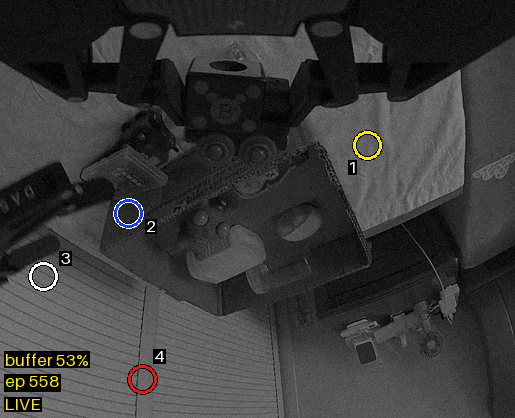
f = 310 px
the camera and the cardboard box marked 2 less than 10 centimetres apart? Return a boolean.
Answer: false
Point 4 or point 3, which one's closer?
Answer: point 3
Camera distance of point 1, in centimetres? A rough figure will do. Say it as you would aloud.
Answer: thirty-three centimetres
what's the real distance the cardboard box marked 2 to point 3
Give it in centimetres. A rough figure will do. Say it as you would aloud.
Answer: thirty-nine centimetres
